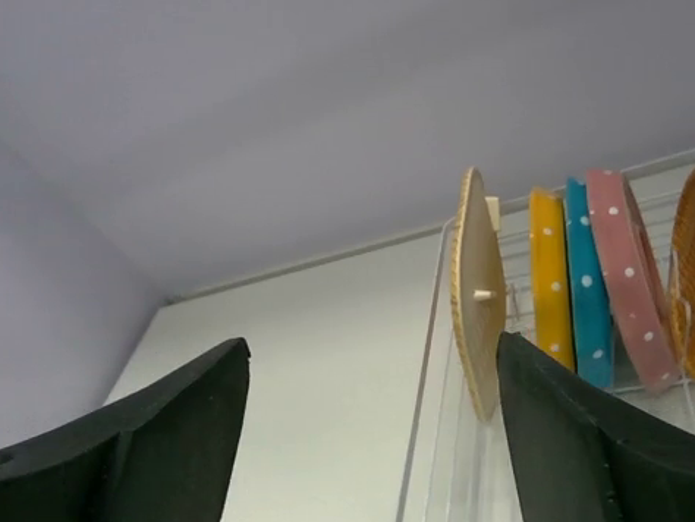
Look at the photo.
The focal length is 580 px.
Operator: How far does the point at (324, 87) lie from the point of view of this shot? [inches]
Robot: 30.5
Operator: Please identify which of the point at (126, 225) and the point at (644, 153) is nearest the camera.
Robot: point at (644, 153)
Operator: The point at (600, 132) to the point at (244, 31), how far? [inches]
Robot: 18.3
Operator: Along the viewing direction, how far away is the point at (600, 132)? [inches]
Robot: 27.8
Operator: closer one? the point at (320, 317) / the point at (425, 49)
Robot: point at (425, 49)
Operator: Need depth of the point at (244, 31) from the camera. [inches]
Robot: 29.3
